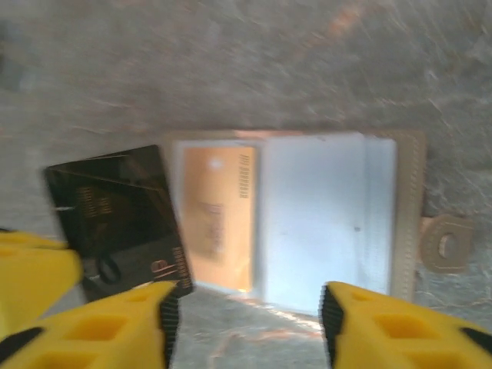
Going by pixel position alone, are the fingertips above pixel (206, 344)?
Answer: Yes
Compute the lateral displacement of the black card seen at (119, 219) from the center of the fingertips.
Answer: Left by 6.4cm
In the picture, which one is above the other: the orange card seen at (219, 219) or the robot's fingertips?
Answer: The orange card seen at (219, 219)
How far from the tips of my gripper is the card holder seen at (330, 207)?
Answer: Roughly 7.4cm
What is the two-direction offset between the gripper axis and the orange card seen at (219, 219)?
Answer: Left by 1.9cm / down by 2.9cm
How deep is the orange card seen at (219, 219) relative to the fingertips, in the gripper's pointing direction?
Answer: Roughly 8.7cm
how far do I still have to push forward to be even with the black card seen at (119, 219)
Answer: Roughly 5.6cm
